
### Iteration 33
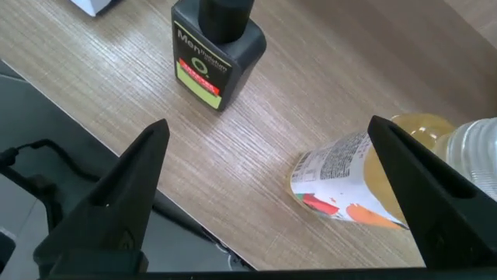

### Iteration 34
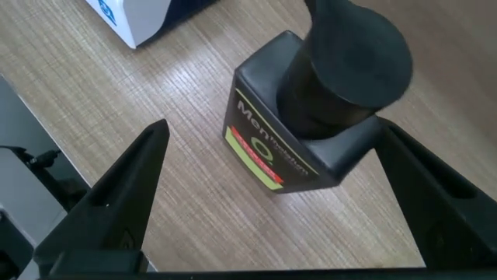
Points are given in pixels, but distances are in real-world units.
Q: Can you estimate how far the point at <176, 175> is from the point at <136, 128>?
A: approximately 1.8 inches
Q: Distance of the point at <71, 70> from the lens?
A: approximately 7.5 inches
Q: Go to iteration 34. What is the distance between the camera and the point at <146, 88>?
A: approximately 7.7 inches
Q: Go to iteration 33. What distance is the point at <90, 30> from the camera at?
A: approximately 9.8 inches
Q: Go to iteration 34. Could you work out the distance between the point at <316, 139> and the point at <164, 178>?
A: approximately 4.9 inches
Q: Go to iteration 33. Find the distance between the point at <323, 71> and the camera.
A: approximately 12.1 inches
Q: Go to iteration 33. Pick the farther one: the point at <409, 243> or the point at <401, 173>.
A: the point at <409, 243>
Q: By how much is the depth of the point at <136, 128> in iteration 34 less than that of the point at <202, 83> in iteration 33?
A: 1.4 inches
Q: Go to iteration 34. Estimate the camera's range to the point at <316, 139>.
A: approximately 3.9 inches
